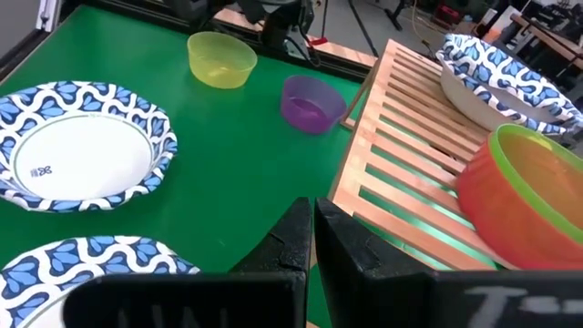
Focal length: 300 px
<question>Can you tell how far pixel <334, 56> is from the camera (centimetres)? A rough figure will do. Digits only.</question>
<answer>73</answer>
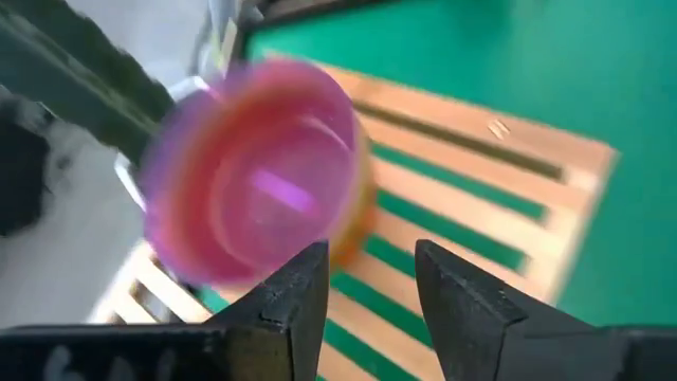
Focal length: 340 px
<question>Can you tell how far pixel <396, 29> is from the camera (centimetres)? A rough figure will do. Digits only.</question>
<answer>47</answer>
